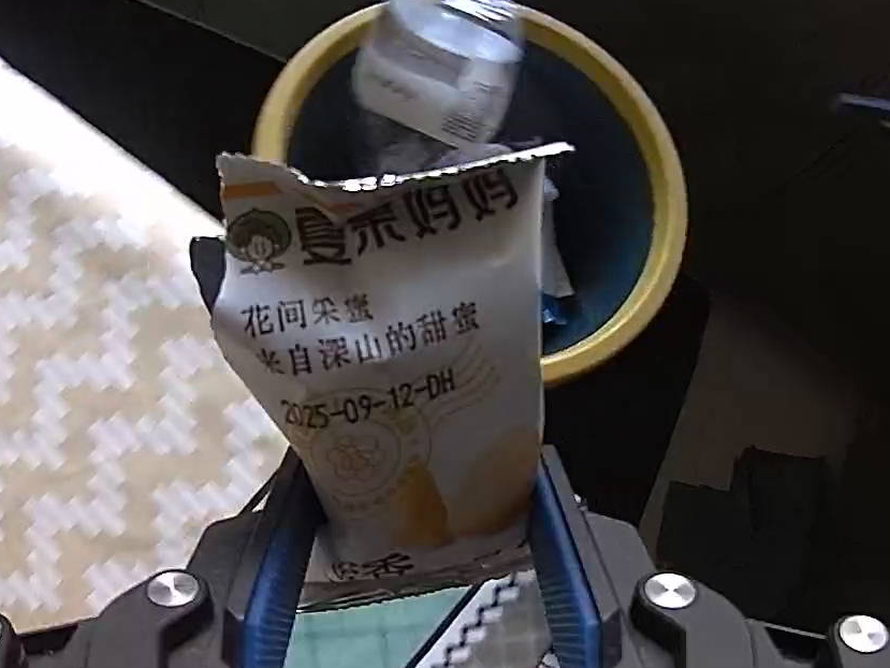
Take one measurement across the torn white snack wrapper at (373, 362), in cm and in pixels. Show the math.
Physical size ≈ 4.3 cm
Edges: (230, 362), (539, 362)
Apparent size = 539 − 230 = 309 px
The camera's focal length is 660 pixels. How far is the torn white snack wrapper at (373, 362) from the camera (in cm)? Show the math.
Distance from the camera = focal length × physical size / apparent size = 660 × 4.3 / 309 = 9.2 cm
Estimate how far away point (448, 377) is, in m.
0.089
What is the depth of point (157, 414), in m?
0.228
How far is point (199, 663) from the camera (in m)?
0.067
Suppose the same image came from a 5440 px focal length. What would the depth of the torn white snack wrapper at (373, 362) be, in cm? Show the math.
Distance from the camera = focal length × physical size / apparent size = 5440 × 4.3 / 309 = 75.7 cm
